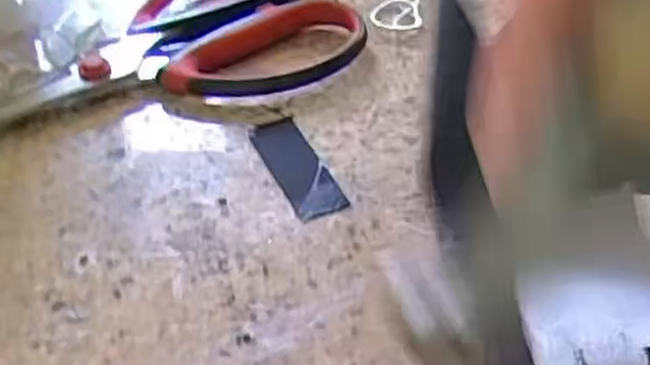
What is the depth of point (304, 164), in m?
0.305
